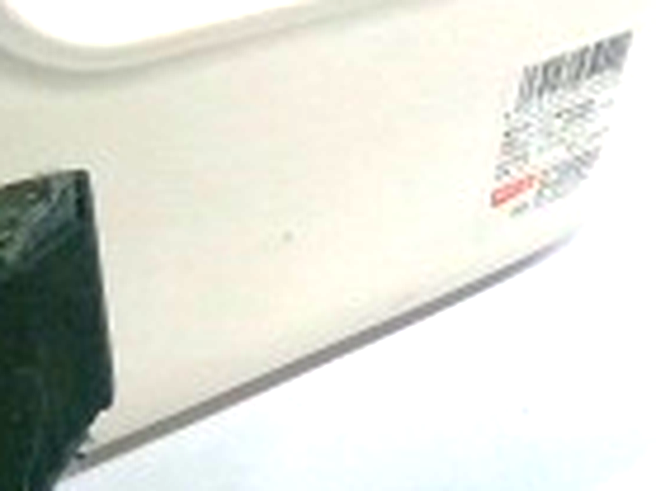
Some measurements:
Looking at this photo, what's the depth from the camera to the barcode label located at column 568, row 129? 192mm
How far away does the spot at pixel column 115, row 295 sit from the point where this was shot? 163mm
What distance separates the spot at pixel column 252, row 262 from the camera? 173mm
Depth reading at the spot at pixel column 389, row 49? 155mm
